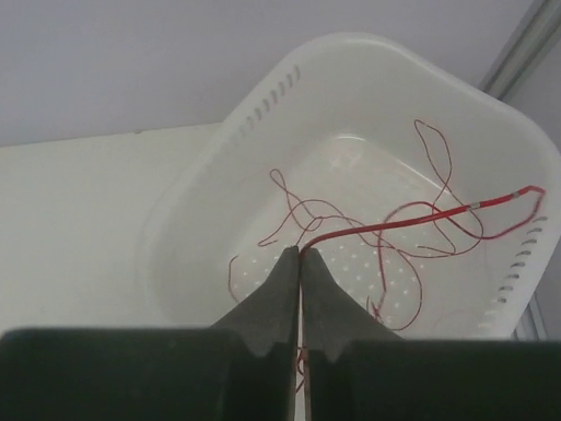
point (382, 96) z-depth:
48 centimetres
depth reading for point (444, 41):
46 centimetres
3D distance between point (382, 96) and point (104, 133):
36 centimetres
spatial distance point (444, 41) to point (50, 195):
52 centimetres
